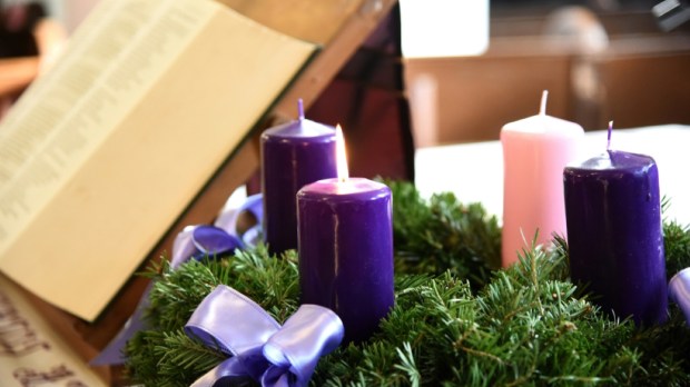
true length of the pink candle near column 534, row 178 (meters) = 0.121
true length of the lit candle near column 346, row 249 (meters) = 0.130
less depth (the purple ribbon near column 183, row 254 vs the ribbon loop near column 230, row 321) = ribbon loop
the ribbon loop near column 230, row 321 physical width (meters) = 0.038
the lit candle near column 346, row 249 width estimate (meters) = 0.056
